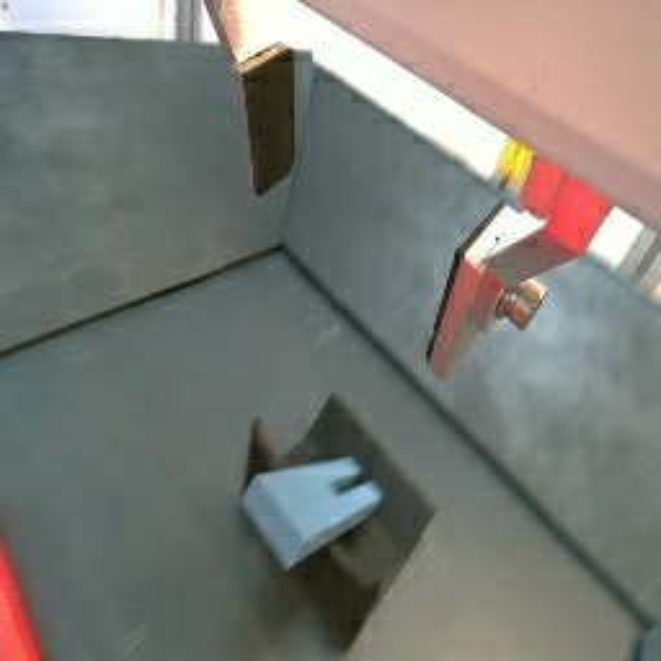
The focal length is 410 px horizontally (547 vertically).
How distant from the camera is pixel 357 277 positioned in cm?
51.9

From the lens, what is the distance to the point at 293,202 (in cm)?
57.5

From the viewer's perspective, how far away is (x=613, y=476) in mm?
390

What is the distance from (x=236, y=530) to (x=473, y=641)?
0.20 metres

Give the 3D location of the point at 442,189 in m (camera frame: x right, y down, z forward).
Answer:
(0.152, -0.136, 0.510)

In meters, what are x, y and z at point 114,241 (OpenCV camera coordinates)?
(-0.216, -0.071, 0.417)

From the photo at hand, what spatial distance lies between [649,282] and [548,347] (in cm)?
13.8

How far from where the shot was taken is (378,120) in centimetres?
56.2

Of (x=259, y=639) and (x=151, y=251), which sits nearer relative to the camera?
(x=259, y=639)

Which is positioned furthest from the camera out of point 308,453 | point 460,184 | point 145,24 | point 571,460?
point 145,24

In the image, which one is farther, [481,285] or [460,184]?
[460,184]

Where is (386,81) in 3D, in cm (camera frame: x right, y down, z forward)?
(10.2, -30.4, 64.7)

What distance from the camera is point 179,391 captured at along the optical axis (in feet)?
1.26

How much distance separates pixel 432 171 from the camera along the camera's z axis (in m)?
0.52

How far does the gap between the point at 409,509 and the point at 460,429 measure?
5.33 inches

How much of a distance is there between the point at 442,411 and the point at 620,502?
0.576 feet

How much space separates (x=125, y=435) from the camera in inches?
13.52

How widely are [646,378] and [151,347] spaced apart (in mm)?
498

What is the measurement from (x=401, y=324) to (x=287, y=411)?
167 mm

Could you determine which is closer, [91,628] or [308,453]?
[91,628]

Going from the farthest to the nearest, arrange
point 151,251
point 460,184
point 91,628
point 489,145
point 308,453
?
point 489,145 → point 460,184 → point 151,251 → point 308,453 → point 91,628

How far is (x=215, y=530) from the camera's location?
1.033 feet

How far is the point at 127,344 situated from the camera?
0.40 m
